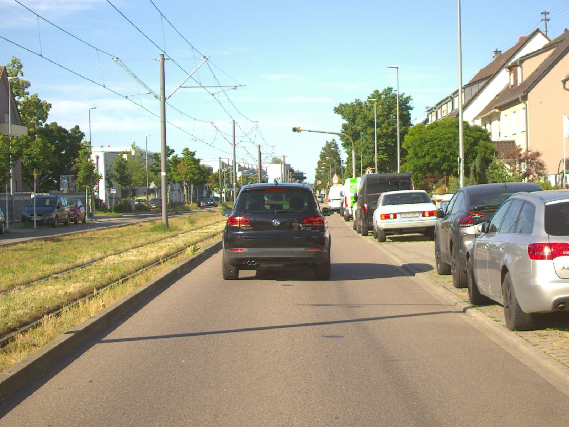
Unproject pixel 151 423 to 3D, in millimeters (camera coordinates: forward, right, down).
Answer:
(8132, -887, 1394)

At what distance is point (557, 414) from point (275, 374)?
256 cm

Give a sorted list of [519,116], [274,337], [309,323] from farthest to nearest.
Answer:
[519,116]
[309,323]
[274,337]

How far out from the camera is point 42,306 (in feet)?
52.1

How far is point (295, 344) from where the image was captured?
40.0ft

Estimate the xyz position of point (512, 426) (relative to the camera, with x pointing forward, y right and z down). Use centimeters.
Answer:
(793, 149, 138)

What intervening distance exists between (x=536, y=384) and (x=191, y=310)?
6708mm

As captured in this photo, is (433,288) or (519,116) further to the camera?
(519,116)

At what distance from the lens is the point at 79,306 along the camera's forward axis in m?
16.8

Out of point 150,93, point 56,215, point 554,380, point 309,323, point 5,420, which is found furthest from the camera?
point 56,215

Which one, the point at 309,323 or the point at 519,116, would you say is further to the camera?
the point at 519,116

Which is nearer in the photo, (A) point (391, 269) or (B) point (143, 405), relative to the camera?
(B) point (143, 405)

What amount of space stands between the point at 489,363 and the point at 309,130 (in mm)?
69197

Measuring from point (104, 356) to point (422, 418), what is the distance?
13.2 ft

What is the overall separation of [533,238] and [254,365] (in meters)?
3.68

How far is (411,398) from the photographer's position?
910 cm

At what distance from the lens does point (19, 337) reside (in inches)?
513

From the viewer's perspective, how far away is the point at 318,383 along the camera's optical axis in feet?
32.1

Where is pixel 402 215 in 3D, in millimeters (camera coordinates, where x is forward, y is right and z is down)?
(33877, 3268, 56)

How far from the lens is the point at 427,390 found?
942 cm

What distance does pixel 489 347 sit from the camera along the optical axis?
11.9 meters

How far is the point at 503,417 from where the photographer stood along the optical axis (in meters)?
8.33

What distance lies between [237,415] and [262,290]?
33.4 ft
